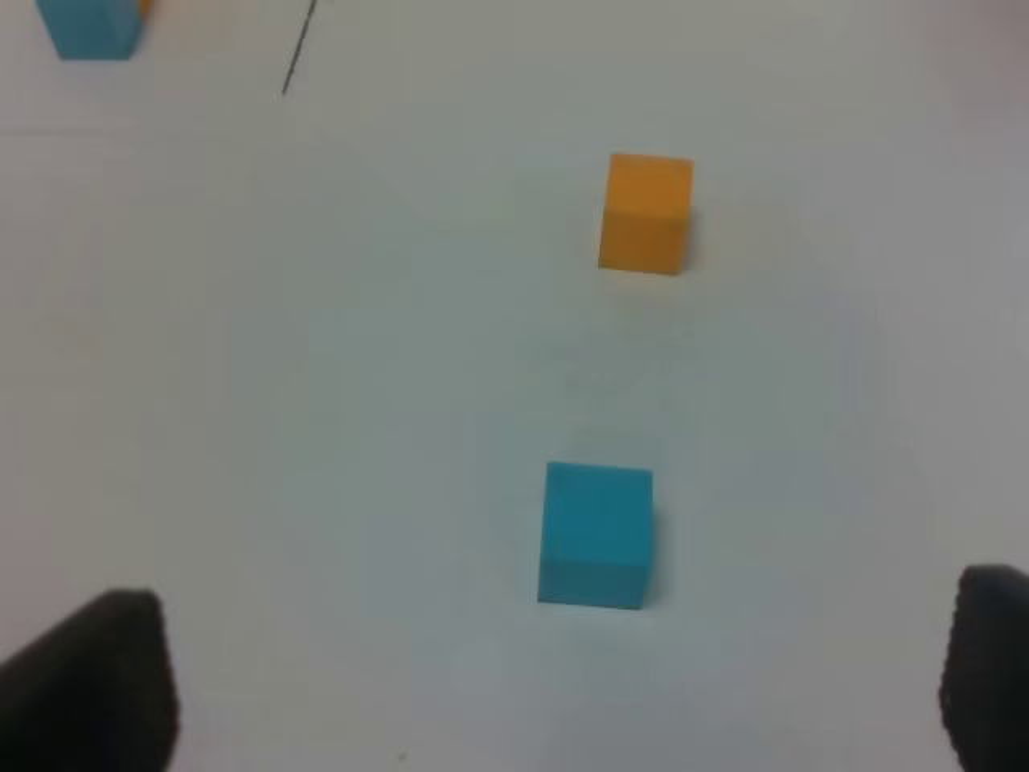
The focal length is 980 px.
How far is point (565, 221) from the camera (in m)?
0.518
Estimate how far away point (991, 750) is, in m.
0.110
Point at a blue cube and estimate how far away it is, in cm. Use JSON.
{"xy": [597, 534], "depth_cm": 36.1}
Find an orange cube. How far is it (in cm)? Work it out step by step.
Position in the image: (647, 214)
Endpoints: (641, 272), (653, 157)
Apparent size = sqrt((653 - 641)**2 + (272 - 157)**2) = 116 px
Real size ~ 5.6 cm
Depth = focal length * real size / apparent size = 980 * 5.6 / 116 = 47.3 cm
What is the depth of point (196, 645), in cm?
37.4
